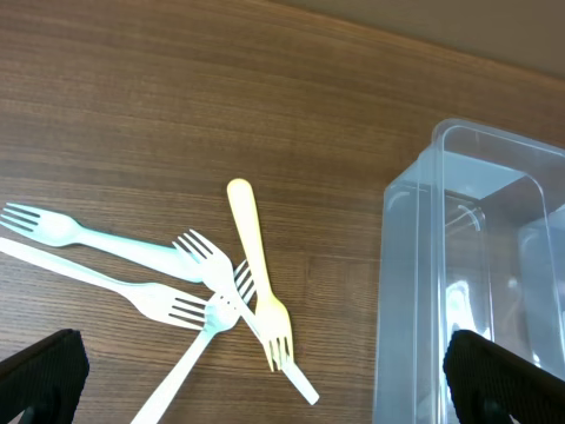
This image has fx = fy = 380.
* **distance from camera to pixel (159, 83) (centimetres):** 35.5
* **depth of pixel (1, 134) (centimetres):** 30.3
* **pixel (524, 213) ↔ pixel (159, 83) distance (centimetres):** 36.6
